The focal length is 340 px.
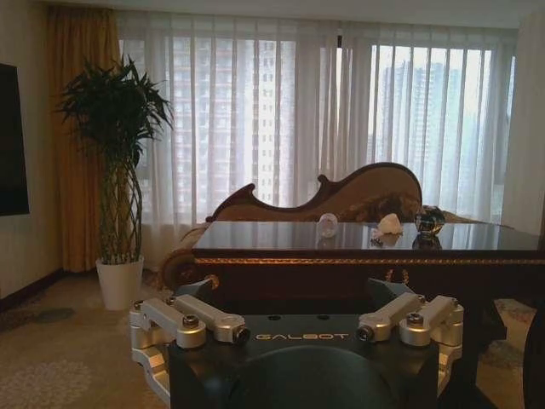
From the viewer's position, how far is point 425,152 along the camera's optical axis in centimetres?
330.3

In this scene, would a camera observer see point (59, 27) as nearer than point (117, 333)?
No

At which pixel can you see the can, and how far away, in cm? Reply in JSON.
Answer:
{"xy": [430, 220], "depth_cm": 116.3}

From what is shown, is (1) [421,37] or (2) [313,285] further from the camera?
(1) [421,37]

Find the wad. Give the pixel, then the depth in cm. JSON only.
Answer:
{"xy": [391, 223], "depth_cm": 121.3}

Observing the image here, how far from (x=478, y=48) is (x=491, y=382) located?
3.005m

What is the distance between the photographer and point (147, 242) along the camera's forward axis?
324.5cm

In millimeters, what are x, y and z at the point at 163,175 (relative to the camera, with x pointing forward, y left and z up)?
(3170, 1030, 316)

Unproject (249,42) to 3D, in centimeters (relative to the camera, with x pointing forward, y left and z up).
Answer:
(305.0, 21.8, 151.9)

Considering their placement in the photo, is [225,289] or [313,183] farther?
[313,183]

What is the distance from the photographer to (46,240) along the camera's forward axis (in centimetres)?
286.4

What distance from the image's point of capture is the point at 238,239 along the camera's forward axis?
1038 millimetres

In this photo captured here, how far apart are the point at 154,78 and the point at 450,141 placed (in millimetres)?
2889

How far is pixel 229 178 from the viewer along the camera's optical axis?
125.88 inches

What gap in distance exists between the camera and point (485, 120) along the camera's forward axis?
3306 millimetres

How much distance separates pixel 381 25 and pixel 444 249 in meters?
2.872

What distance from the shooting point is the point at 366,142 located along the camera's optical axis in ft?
10.714

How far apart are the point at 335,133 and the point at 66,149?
7.947 ft

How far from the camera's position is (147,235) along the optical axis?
3235 millimetres
